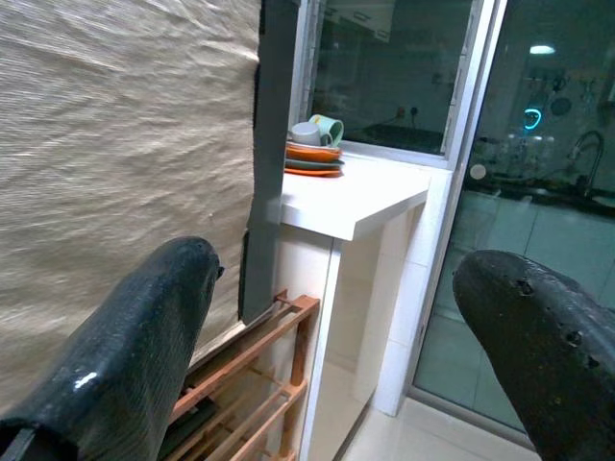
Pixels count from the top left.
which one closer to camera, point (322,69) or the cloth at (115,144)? the cloth at (115,144)
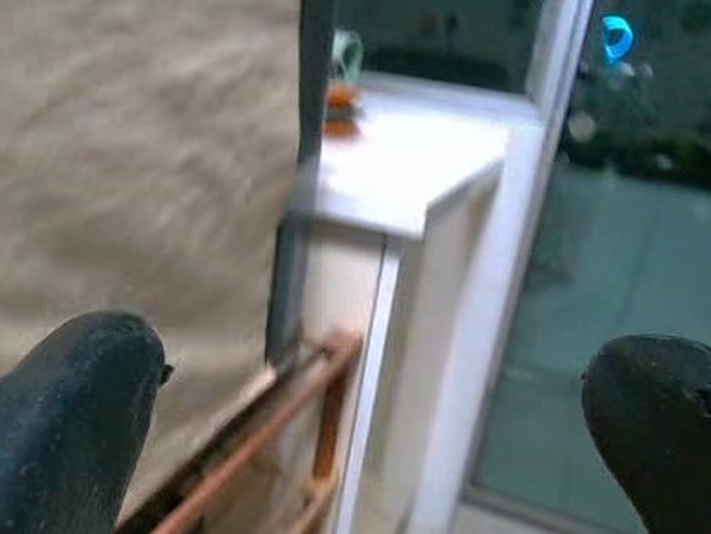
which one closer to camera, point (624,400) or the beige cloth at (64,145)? point (624,400)
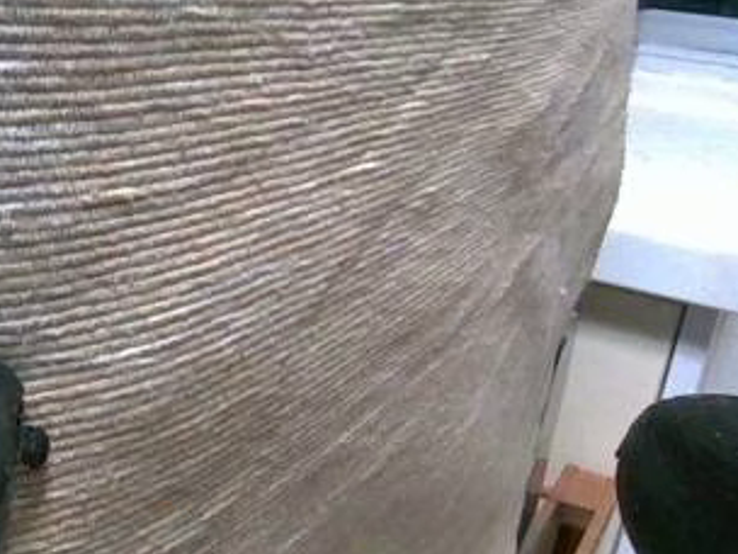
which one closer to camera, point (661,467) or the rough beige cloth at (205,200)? point (661,467)
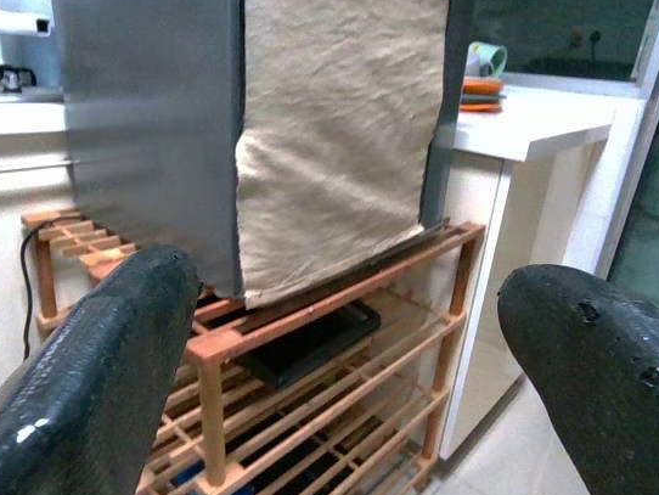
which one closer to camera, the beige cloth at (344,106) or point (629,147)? the beige cloth at (344,106)
